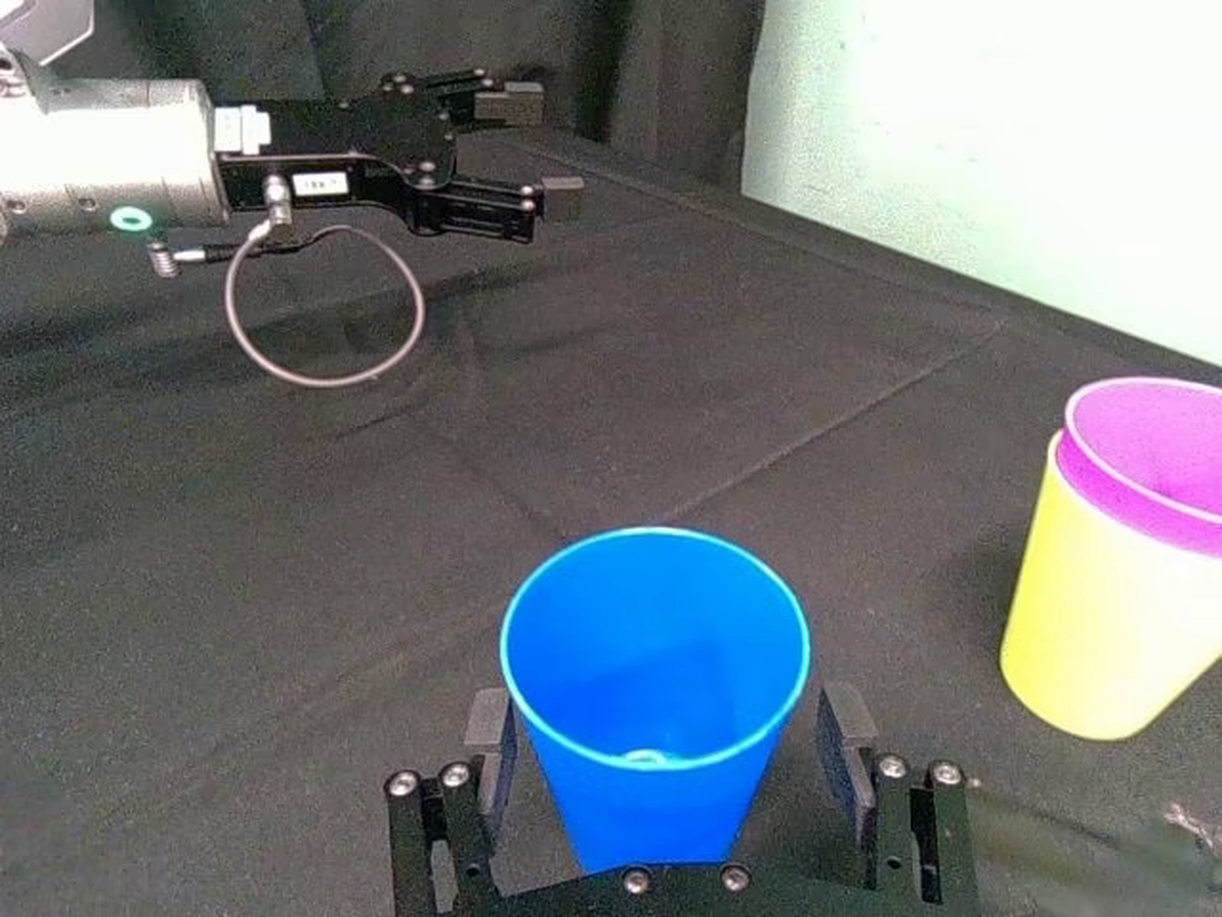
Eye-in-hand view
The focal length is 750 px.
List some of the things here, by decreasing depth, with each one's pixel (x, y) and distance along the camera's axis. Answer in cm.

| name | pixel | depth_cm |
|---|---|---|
| purple plastic cup | [1146, 453] | 21.6 |
| blue plastic cup | [655, 675] | 20.6 |
| yellow plastic cup | [1110, 621] | 19.4 |

